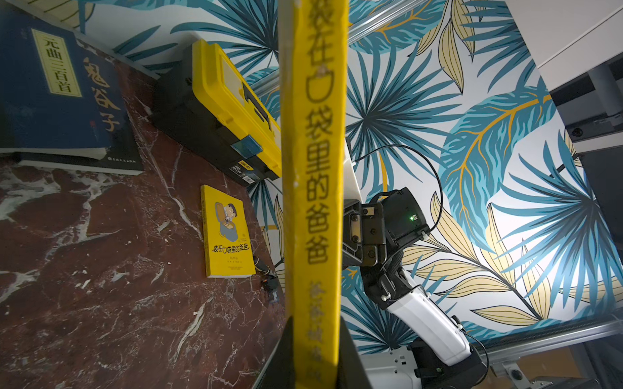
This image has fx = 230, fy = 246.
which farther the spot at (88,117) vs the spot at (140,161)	the spot at (140,161)
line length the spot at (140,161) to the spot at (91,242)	6.0 inches
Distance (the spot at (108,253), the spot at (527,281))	39.1 inches
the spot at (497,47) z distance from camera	25.8 inches
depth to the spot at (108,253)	13.0 inches
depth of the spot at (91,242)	12.4 inches
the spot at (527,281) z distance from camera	25.5 inches
